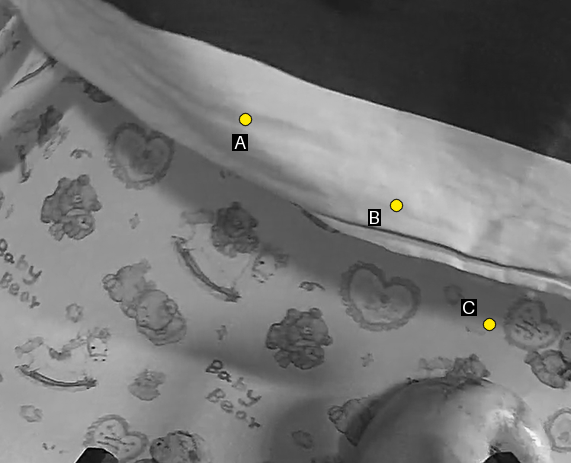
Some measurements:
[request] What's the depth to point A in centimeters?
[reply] ~12.3 cm.
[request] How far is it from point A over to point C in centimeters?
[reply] ~14.5 cm.
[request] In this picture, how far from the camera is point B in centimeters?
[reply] ~13.3 cm.
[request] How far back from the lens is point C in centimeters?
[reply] ~19.7 cm.
